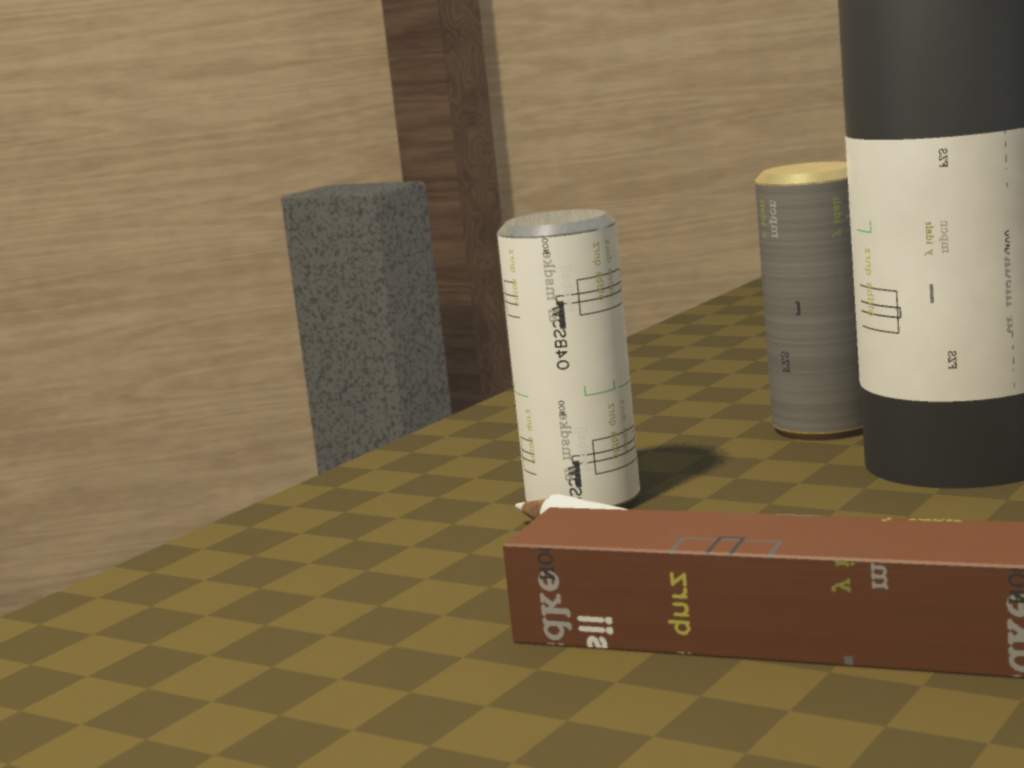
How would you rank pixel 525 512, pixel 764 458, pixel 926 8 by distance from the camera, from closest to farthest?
pixel 926 8
pixel 525 512
pixel 764 458

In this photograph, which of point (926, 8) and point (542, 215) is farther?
point (542, 215)

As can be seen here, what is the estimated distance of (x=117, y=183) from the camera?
124.22 inches

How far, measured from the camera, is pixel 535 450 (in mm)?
741

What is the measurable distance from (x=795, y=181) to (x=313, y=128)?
246.7cm

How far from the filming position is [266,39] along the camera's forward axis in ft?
10.27

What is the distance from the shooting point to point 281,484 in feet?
10.89

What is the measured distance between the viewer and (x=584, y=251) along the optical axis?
0.71m

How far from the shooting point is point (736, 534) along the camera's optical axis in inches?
22.88

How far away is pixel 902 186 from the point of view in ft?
2.32

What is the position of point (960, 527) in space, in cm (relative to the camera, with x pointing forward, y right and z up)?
(56.4, 15.4, -4.9)

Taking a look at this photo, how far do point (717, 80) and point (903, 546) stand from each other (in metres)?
2.79

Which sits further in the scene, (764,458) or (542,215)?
(764,458)

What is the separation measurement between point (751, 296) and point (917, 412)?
19.53 inches

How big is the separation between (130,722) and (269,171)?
2.69m

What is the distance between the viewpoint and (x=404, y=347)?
2.44 metres

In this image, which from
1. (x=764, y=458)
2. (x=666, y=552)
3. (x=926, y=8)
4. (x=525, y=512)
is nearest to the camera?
(x=666, y=552)

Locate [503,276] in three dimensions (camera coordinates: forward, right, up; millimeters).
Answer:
(735, -4, 48)

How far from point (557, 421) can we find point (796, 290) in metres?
0.16

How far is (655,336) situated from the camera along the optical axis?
3.658 feet

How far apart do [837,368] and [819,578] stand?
280 mm

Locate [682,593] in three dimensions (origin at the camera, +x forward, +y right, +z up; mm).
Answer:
(574, 59, -73)
